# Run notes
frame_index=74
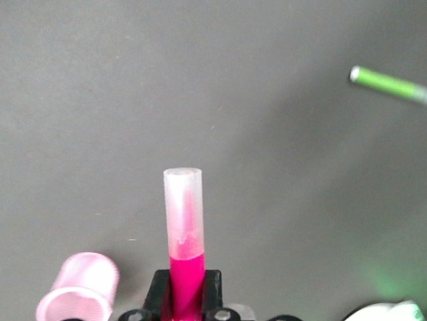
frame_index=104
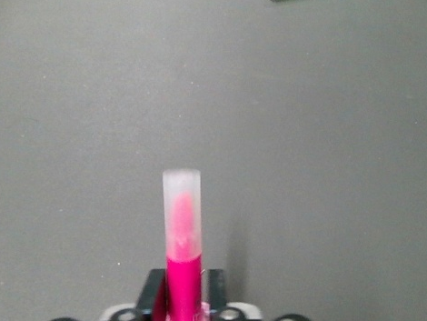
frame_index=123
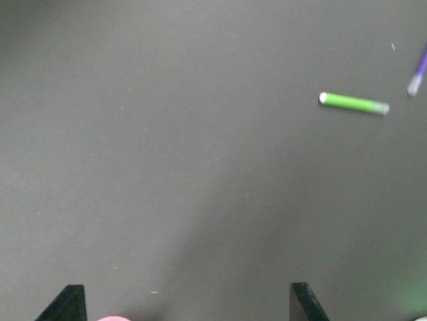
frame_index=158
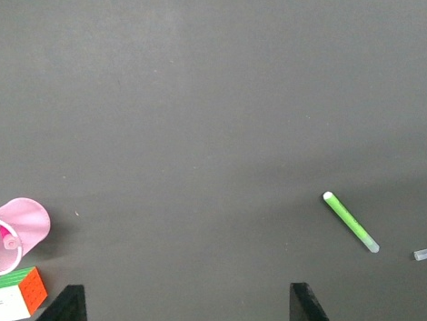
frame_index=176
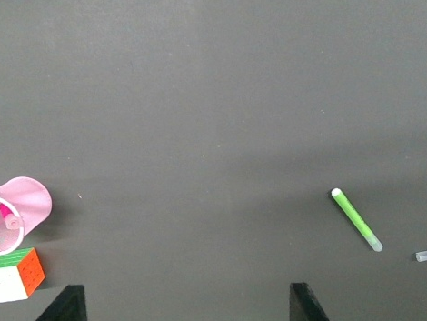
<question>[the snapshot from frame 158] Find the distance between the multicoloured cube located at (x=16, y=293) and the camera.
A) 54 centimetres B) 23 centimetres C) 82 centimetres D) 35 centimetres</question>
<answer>A</answer>
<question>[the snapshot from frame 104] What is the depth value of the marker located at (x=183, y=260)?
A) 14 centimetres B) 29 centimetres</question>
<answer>A</answer>
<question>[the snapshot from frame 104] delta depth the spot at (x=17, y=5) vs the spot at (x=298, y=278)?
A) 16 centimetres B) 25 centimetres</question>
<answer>A</answer>
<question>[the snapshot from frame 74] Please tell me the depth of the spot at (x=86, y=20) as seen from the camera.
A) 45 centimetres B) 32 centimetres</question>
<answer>A</answer>
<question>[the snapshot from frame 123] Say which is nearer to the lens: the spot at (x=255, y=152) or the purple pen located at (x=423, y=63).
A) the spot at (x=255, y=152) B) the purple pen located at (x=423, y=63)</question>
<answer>A</answer>
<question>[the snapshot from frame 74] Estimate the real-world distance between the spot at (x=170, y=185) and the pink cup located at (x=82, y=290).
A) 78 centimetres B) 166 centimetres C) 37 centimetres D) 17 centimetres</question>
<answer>C</answer>
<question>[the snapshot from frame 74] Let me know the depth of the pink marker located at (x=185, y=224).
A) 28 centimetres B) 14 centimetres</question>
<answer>B</answer>
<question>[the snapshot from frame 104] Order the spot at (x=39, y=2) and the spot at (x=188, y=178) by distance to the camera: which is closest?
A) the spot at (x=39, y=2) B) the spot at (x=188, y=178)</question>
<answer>B</answer>
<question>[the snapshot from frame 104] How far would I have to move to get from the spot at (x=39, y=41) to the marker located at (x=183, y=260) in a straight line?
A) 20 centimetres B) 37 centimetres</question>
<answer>B</answer>
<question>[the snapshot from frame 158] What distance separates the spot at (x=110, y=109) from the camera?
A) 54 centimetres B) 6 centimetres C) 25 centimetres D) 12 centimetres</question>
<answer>A</answer>
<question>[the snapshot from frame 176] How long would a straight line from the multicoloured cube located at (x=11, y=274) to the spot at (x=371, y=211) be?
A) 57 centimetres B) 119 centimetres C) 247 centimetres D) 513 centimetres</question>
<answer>A</answer>
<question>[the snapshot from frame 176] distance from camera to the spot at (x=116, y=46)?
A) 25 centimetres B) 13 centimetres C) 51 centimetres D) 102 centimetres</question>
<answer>C</answer>
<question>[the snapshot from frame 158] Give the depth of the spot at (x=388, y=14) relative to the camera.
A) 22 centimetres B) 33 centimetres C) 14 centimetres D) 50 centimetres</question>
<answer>D</answer>
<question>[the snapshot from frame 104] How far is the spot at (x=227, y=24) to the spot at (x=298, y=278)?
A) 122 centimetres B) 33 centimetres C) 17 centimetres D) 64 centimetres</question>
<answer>B</answer>
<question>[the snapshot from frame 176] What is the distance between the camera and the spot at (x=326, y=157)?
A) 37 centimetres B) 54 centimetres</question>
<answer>B</answer>
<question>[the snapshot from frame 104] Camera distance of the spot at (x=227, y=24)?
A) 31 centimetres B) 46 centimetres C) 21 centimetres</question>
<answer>B</answer>
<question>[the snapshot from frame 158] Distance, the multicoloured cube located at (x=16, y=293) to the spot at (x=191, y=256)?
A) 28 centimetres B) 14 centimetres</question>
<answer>A</answer>
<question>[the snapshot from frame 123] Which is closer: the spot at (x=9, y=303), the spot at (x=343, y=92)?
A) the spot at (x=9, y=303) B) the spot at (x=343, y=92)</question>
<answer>A</answer>
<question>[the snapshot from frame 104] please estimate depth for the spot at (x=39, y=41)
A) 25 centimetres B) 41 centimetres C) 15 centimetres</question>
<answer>B</answer>
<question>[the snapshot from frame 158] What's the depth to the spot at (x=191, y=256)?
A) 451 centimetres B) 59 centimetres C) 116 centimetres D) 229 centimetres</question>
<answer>B</answer>
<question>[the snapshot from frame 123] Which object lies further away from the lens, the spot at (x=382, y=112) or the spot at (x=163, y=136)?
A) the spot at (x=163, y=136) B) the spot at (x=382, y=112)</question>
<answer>B</answer>
